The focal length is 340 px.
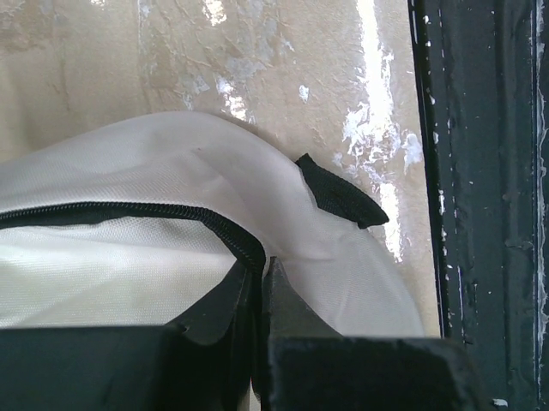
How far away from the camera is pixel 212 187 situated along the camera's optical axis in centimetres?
17.1

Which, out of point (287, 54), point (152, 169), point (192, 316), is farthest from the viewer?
point (287, 54)

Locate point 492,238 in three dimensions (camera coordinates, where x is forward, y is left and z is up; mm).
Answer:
(232, -149, -21)

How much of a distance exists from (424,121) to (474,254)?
0.336ft

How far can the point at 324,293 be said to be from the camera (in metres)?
0.22

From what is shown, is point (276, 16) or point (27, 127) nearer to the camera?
point (276, 16)

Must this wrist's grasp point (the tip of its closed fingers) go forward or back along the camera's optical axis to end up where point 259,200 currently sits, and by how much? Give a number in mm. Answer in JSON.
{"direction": "forward", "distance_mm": 62}

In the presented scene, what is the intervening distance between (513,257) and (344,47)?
18.6 centimetres

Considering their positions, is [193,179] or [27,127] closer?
[193,179]

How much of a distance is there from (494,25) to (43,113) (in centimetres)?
30.3

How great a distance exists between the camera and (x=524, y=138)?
0.692ft

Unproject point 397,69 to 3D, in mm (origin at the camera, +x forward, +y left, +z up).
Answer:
(212, -75, 89)

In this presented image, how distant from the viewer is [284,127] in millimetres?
227

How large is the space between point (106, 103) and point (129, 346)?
0.24 m

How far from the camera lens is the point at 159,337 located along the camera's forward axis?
0.04 metres

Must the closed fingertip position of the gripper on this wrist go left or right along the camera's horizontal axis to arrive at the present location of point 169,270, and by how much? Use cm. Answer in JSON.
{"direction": "left", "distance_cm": 5.2}

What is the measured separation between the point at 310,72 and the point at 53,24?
0.17 metres

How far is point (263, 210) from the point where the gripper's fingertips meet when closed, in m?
0.07

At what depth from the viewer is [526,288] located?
238 millimetres

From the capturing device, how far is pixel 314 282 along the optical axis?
221 mm

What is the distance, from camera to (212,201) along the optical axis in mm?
156

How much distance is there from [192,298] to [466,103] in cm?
20.5

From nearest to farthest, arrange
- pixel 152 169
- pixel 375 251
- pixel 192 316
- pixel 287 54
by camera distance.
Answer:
pixel 192 316 < pixel 152 169 < pixel 287 54 < pixel 375 251

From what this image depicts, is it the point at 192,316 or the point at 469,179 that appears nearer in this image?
the point at 192,316

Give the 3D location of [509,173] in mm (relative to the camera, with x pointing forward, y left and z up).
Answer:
(218, -152, 23)

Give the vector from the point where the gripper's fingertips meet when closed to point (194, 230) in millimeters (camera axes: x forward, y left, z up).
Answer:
(25, 36, 13)

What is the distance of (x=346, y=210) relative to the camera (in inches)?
8.89
